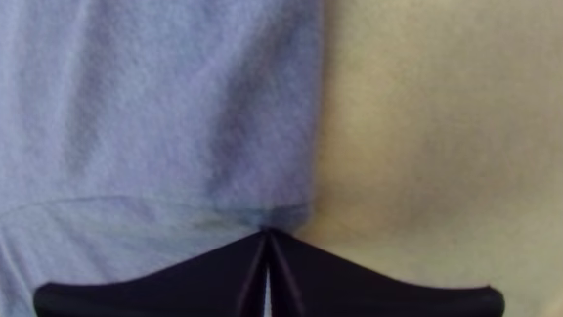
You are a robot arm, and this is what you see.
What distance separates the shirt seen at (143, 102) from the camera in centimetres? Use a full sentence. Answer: From where the picture was taken, the shirt seen at (143, 102) is about 10.4 cm away.
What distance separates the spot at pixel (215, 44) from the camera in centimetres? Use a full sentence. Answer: From where the picture was taken, the spot at pixel (215, 44) is about 9.3 cm away.
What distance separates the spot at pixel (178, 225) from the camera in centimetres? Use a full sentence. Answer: From where the picture was taken, the spot at pixel (178, 225) is about 11.4 cm away.
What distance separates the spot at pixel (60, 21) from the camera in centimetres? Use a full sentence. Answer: From where the picture was taken, the spot at pixel (60, 21) is about 9.7 cm away.
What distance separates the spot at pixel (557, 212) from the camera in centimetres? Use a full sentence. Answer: From where the picture was taken, the spot at pixel (557, 212) is about 10.4 cm away.
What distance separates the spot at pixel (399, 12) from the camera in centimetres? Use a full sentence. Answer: From where the picture was taken, the spot at pixel (399, 12) is about 8.9 cm away.
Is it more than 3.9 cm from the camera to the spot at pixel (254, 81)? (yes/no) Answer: yes
